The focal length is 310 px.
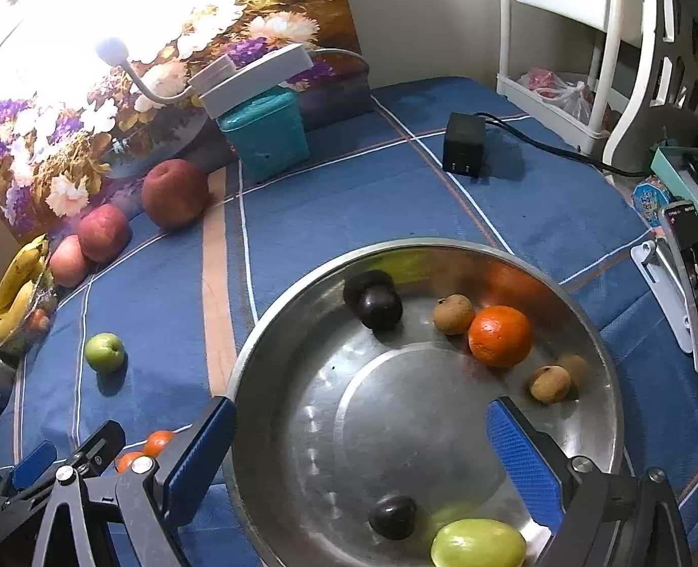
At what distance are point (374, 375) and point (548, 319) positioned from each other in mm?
117

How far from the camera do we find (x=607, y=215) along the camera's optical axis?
0.220 metres

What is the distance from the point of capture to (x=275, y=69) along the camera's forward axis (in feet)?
0.793

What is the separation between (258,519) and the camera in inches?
4.89

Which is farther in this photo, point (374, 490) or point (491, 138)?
point (491, 138)

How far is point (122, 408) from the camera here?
20.0 cm

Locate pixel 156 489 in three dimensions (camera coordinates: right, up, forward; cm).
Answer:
(-5.1, -5.1, 5.5)

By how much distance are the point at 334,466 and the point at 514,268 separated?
0.163 m

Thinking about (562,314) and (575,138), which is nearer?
(562,314)

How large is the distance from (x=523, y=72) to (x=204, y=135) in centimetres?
51.5

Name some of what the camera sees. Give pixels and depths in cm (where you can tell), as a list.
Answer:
- stand [661,292]
- green fruit [478,552]: 9.2 cm
- steel bowl [310,420]: 17.7 cm
- black adapter [463,145]: 24.3 cm
- white rack [589,66]

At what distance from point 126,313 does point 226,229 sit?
136mm

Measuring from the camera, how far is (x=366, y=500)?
145mm

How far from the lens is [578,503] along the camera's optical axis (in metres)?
0.044

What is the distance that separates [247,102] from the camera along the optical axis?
0.855ft

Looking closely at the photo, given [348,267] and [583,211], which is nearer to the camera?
[348,267]

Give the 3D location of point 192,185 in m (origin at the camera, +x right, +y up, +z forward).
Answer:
(-0.162, 0.105, 0.282)

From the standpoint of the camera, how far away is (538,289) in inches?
6.56
